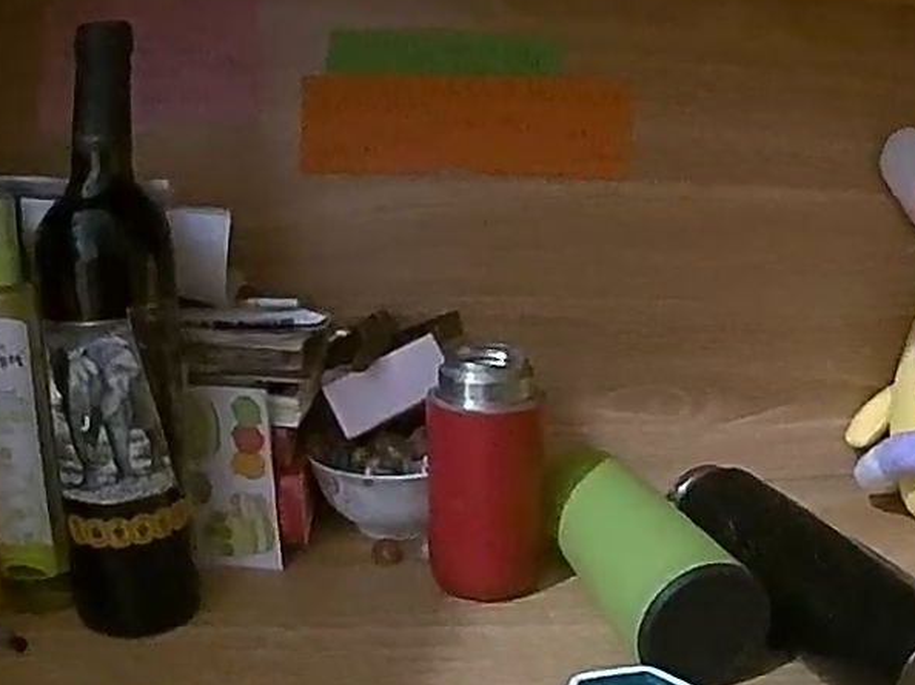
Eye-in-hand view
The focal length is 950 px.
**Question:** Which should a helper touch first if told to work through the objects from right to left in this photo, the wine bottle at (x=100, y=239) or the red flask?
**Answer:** The red flask

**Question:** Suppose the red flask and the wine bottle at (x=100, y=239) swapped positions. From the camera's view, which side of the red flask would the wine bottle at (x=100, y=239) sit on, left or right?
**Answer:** Right

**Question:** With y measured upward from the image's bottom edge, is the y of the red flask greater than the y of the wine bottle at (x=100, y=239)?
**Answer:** No

